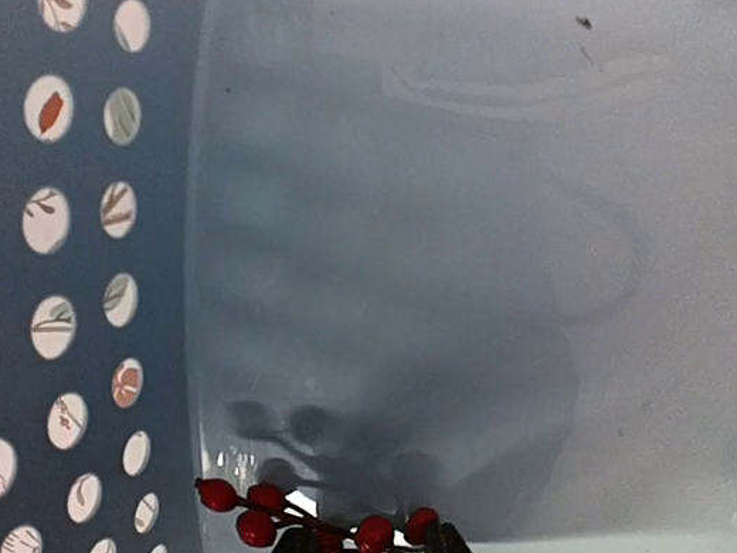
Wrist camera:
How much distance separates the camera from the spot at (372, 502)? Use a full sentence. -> From the viewpoint of this photo, the spot at (372, 502) is 9.6cm away.
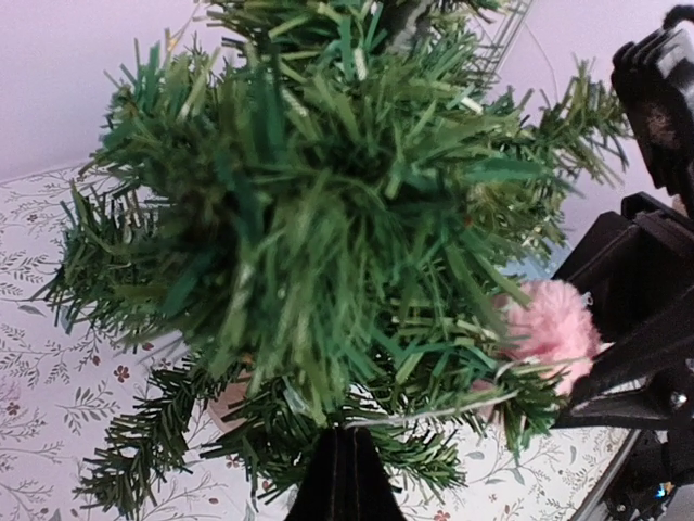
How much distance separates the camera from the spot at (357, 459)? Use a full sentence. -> From the viewpoint of this photo, the spot at (357, 459) is 7.5cm away.
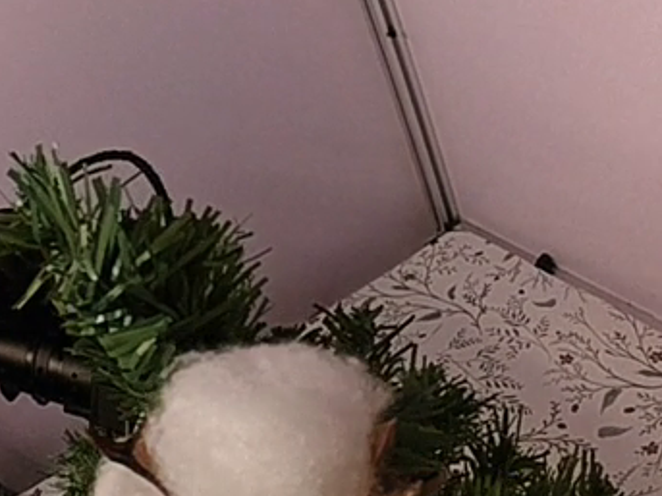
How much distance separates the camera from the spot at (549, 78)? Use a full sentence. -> From the viewpoint of this photo, the spot at (549, 78) is 60.9cm away.
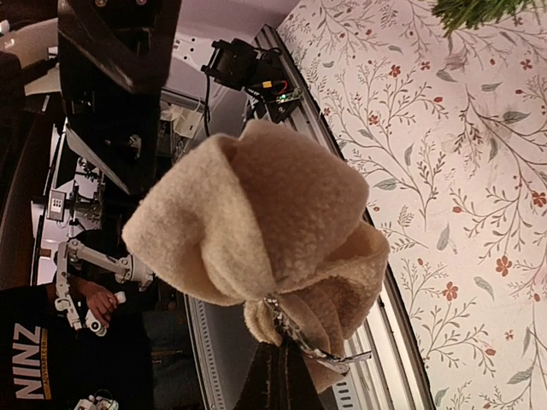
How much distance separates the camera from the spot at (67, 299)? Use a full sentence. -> From the viewpoint of this photo, the spot at (67, 299) is 70.2cm away.
